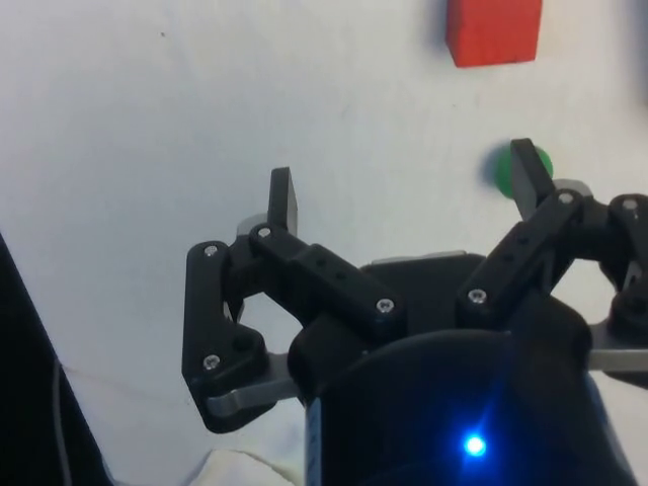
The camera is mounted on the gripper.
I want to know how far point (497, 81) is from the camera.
45.3 cm.

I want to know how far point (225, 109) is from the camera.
46.6 cm.

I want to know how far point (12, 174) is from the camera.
50.3 cm.

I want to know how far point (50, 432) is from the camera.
72.9 cm.

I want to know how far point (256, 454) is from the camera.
73.8 cm.

